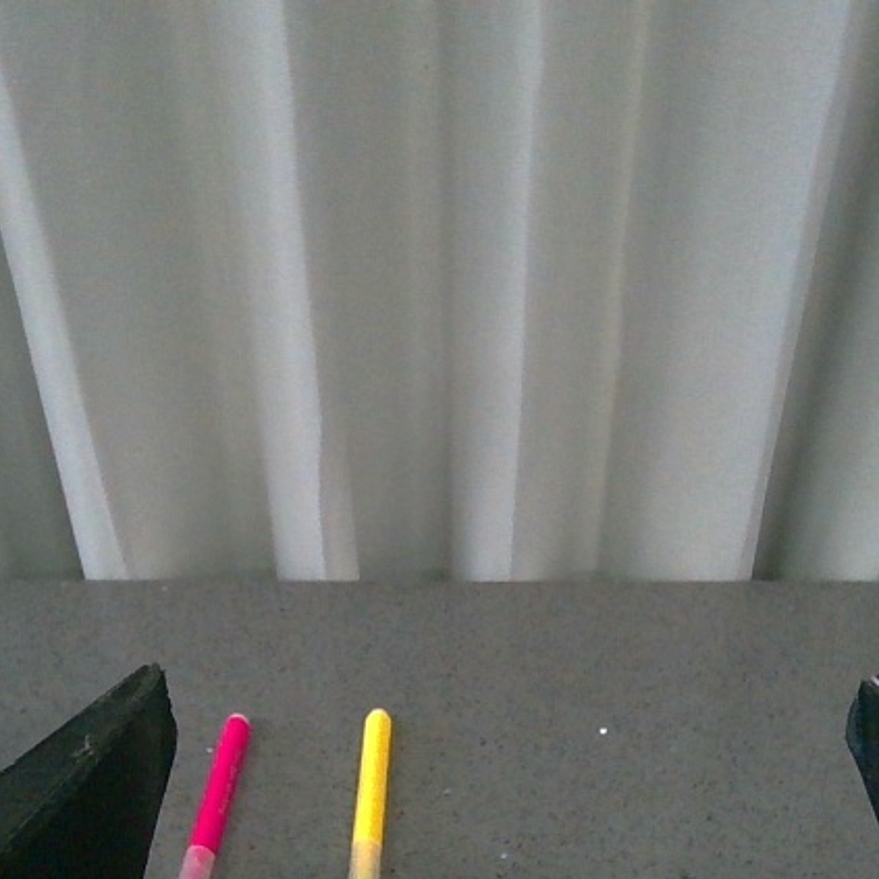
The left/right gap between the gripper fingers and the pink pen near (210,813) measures 125 millimetres left.
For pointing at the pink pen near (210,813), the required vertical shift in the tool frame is down.
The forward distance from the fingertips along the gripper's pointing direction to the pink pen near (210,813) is 221 millimetres.
